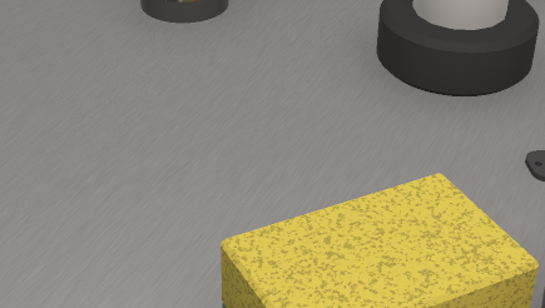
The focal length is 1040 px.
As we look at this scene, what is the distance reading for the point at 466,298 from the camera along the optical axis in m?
0.408

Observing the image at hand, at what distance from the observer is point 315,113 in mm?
587

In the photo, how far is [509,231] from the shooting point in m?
0.501

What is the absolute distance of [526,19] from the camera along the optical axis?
0.609 m

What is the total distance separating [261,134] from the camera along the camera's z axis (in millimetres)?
569

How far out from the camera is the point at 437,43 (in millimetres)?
587

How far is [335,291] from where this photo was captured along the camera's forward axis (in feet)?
1.324

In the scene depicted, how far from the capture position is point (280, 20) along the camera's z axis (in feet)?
2.231
